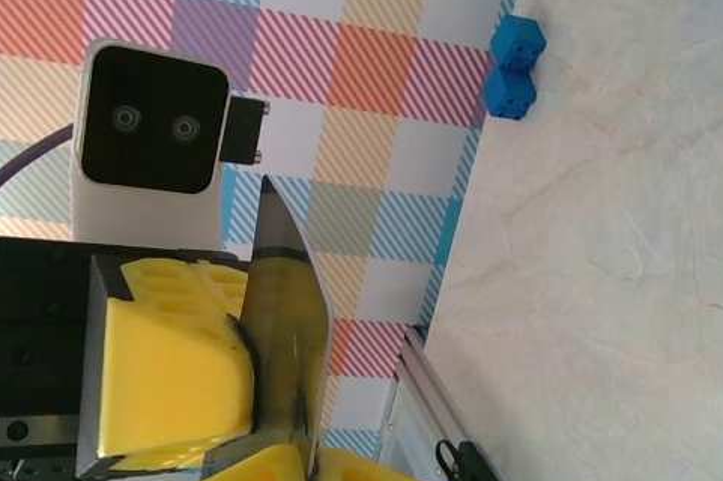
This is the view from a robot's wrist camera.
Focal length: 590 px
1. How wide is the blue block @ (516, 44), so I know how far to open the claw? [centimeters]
about 4.6 cm
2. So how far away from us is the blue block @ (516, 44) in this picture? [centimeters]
about 52.6 cm
